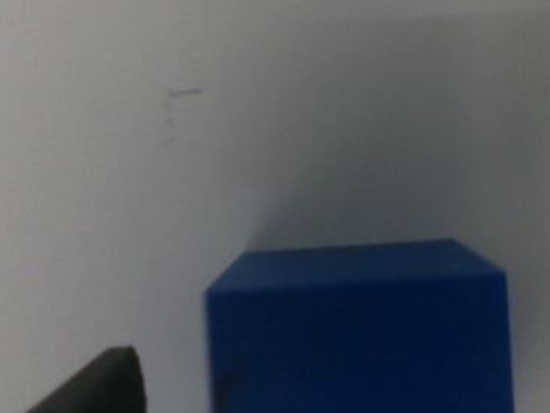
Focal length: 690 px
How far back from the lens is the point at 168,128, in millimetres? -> 176mm
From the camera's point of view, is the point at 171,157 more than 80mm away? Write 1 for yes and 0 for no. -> 1
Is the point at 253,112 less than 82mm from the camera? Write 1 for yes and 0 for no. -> 0
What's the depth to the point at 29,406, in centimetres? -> 18.0cm
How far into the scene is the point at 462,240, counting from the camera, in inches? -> 6.6in
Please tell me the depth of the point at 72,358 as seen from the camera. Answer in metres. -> 0.179m
